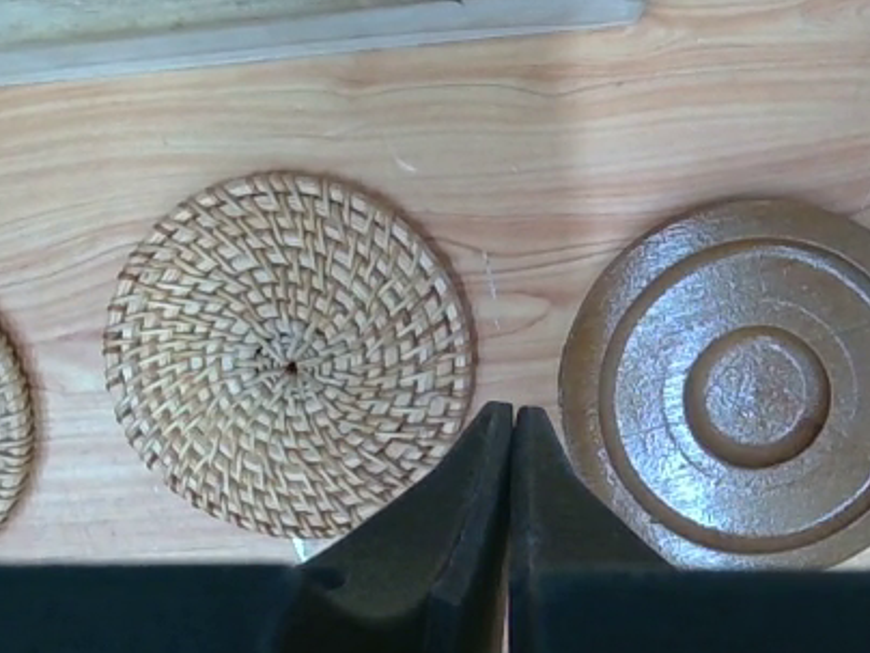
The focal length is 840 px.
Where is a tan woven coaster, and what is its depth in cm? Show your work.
Position in the image: (289, 345)
Endpoints: (145, 458), (428, 246)
Span in pixels = sqrt((428 - 145)^2 + (458 - 246)^2) = 354 px
Real span ≈ 10.6 cm
Distance from the camera = focal length * real span / span in pixels = 840 * 10.6 / 354 = 25.2 cm
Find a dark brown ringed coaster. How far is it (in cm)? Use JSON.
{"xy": [759, 360], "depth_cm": 23.5}
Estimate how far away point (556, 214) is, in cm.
23.7
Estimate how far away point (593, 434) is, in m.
0.24
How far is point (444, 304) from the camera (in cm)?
23.7
